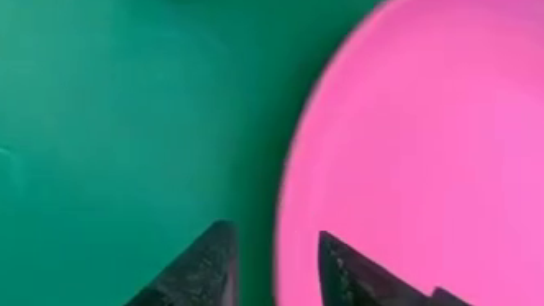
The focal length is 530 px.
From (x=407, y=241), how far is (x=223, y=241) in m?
0.096

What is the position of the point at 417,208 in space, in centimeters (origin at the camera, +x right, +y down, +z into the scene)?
(4.6, 1.8, 17.5)

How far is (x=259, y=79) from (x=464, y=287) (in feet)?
0.313

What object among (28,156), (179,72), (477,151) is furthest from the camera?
(477,151)

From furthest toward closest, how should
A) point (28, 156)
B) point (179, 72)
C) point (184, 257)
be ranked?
point (179, 72) > point (28, 156) > point (184, 257)

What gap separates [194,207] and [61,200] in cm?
3.9

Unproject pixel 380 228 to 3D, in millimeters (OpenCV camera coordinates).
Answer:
(33, 23, 169)

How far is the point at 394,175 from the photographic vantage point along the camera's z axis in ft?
0.568

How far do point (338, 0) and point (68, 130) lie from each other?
0.102m

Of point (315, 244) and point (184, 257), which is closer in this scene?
point (184, 257)

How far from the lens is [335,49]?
185 millimetres

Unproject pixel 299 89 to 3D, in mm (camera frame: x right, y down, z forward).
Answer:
(9, -21, 177)

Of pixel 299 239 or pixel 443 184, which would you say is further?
pixel 443 184

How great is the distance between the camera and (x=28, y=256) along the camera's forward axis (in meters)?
0.139

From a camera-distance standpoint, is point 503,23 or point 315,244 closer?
point 315,244

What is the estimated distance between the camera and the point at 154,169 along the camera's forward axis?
15.6cm

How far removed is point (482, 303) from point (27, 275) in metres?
0.144

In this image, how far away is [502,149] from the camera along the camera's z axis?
193 mm

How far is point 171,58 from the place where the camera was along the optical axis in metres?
0.162

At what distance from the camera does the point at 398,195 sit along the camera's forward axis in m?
0.173

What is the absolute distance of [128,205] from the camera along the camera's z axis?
0.151m

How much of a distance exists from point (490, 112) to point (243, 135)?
3.44 inches

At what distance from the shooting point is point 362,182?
0.552 feet
